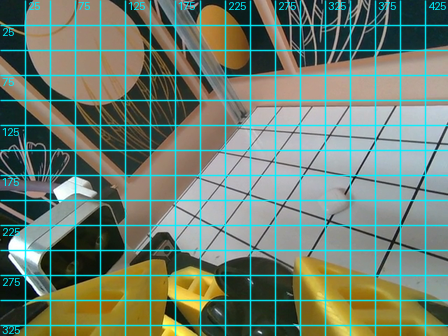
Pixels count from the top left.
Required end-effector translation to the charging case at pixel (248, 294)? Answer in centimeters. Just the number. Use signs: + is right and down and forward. [0.9, 3.2, 1.7]
